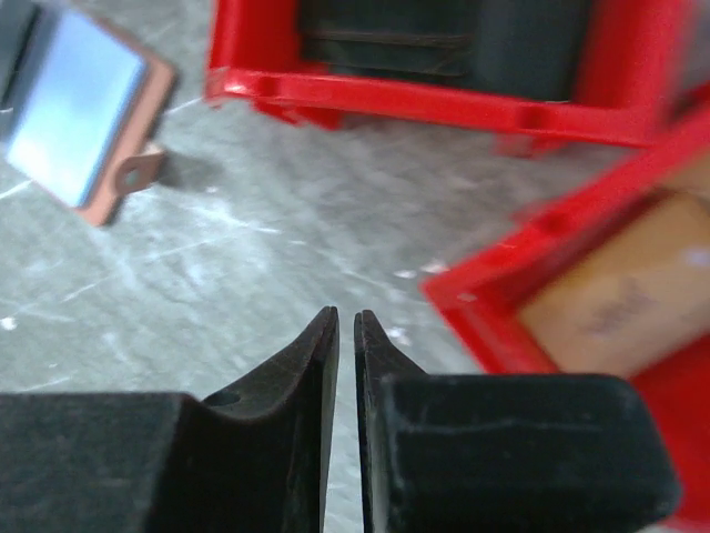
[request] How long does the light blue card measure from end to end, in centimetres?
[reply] 9.6 cm.
